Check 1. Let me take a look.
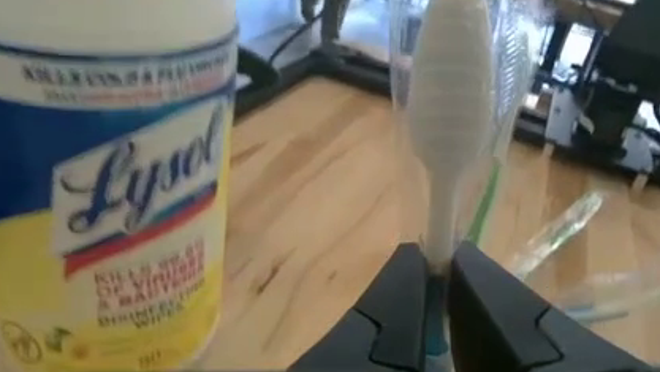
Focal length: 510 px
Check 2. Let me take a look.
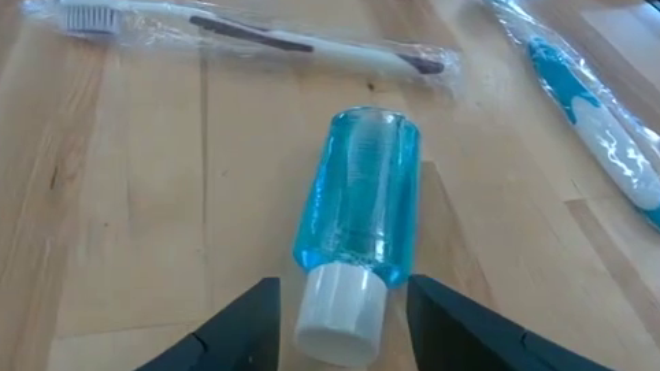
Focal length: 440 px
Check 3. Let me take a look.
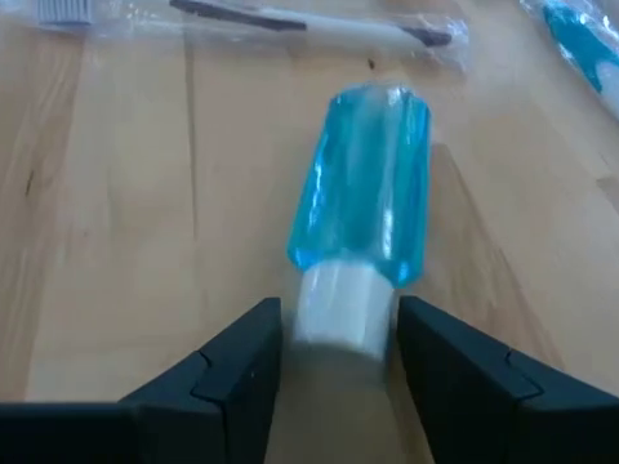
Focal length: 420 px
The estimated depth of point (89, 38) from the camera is 18.5 cm.
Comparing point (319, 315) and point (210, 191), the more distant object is point (210, 191).
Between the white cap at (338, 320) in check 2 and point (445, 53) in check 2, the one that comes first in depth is the white cap at (338, 320) in check 2.
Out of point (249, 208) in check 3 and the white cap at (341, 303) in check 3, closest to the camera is the white cap at (341, 303) in check 3.
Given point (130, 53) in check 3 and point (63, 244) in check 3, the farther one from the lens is point (130, 53) in check 3.
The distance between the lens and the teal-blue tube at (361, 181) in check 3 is 11.1 cm.
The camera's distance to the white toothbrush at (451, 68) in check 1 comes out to 9.0 cm.
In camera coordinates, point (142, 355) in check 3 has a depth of 10.6 cm.
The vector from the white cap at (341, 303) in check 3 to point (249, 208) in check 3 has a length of 5.5 cm.
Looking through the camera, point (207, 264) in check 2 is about 14.0 cm away.
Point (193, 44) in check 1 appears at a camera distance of 18.9 cm.
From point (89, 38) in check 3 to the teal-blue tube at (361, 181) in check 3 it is 15.3 cm.
